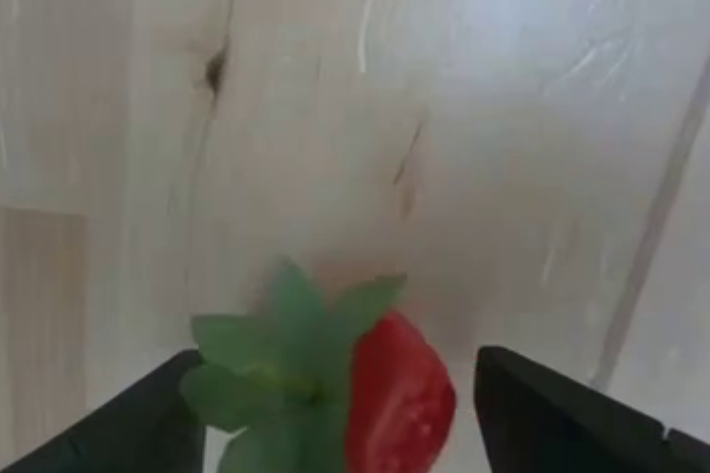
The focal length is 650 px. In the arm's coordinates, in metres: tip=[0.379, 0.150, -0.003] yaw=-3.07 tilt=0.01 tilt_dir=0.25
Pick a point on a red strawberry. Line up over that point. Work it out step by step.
Red strawberry: pixel (402, 385)
Going straight down, the gripper lands at: (344, 371)
Gap right in the picture ~ 0.007 m
Gap up in the picture ~ 0.005 m (as if seen from straight overhead; perspective puts the point's pixel below the landing spot)
Picture right, in the arm's axes = (cos(yaw), sin(yaw)) = (cos(-3.07), sin(-3.07)) = (-0.997, -0.072)
Picture up, in the arm's axes = (-sin(yaw), cos(yaw)) = (0.072, -0.997)
Move = gap right * picture right + gap up * picture up = 0.007 * (-0.997, -0.072) + 0.005 * (0.072, -0.997) = (-0.007, -0.005) m
Target = tip + move = (0.379, 0.150) + (-0.007, -0.005) = (0.372, 0.145) m
Distance to move = sqrt((-0.007)**2 + (-0.005)**2) = 0.009 m
Lined up before the move (within 0.02 m)? 0.009 < 0.02, so yes
